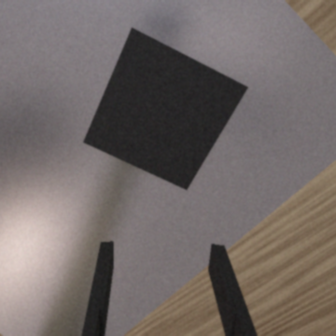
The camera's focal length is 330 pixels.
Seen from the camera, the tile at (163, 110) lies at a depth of 24.5 cm.
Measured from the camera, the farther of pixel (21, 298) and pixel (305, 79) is pixel (21, 298).
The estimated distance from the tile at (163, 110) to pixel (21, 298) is 23.1 cm.
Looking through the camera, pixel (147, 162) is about 26.0 cm away.
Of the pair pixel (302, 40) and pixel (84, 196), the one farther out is pixel (84, 196).
